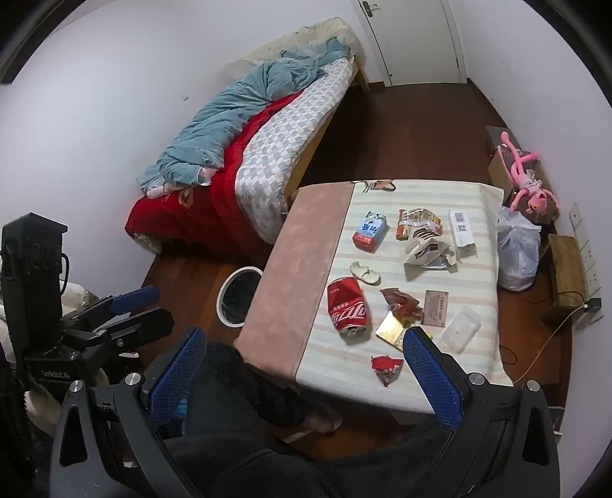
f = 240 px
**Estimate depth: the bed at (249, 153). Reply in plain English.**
About 1.047m.

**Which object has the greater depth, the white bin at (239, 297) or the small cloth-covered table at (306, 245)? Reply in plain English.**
The white bin, I'd say.

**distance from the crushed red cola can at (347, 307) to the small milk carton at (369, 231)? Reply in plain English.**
About 0.193m apart.

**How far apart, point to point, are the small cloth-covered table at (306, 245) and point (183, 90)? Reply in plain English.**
I'd say 2.407m.

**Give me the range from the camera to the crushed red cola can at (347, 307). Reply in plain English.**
Roughly 0.446m.

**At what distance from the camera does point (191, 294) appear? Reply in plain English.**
Its depth is about 1.436m.

